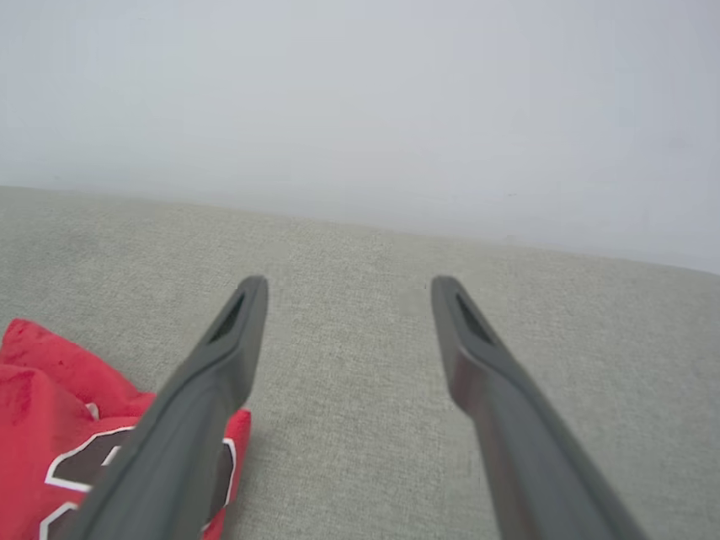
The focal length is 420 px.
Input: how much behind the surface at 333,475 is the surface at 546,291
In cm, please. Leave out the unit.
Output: 13.2
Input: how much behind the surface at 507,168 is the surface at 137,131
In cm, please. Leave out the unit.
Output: 8.1
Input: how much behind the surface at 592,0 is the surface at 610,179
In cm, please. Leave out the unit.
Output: 10.1
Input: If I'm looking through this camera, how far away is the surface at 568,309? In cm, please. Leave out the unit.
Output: 33.9
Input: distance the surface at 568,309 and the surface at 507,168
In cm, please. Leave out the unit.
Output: 24.7
